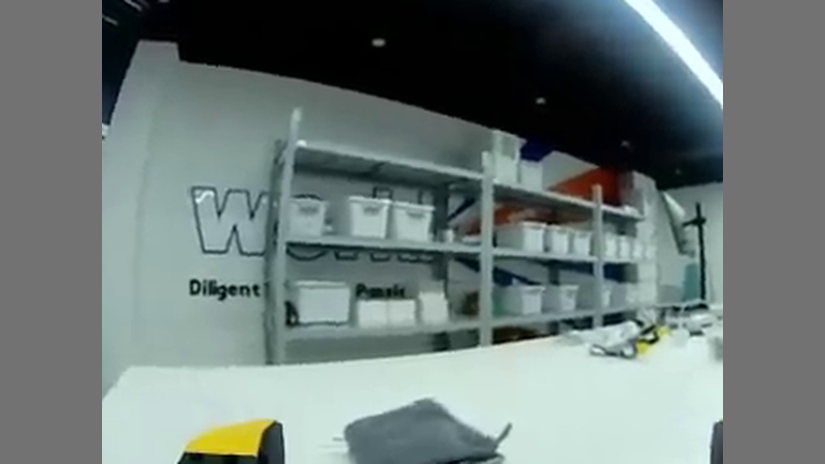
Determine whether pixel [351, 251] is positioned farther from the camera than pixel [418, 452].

Yes.

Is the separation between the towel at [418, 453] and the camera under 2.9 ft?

Yes.

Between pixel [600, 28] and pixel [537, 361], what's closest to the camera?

pixel [537, 361]

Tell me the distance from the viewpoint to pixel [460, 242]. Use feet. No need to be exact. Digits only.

10

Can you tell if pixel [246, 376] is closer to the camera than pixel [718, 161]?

Yes.

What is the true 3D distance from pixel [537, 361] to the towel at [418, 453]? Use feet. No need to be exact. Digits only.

3

